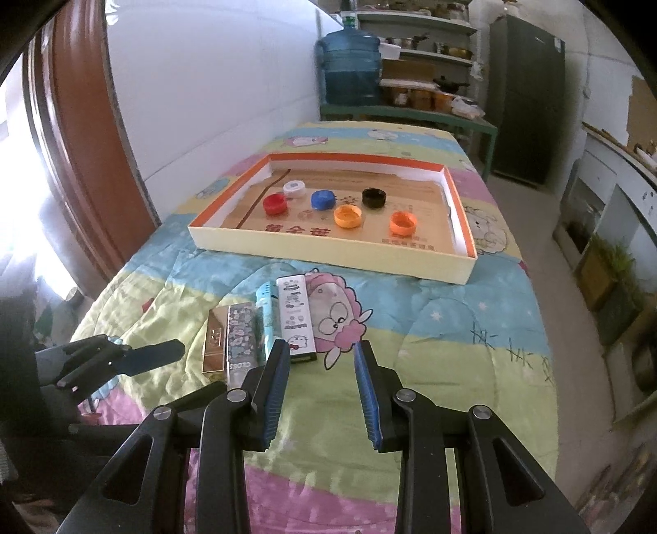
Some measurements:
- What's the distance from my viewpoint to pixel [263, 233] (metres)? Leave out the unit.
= 0.232
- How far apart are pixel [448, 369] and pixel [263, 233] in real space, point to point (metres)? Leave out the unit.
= 0.197
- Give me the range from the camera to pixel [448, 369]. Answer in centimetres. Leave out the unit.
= 16.1
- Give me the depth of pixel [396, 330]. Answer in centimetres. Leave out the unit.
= 18.8
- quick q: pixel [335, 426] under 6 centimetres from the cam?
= Nope.
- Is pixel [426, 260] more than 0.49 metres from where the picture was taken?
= Nope.
